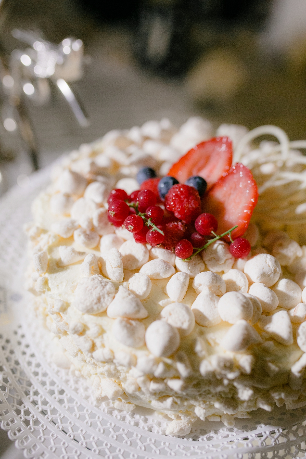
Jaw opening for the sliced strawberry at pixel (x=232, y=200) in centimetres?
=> ~2.5 centimeters
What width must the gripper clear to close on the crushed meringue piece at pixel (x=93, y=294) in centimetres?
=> ~1.7 centimeters
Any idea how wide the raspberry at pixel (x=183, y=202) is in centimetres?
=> ~1.9 centimeters
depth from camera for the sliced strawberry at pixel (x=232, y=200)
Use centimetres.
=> ~22.8 centimeters
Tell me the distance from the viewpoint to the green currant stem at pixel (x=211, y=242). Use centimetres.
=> ~20.6 centimeters
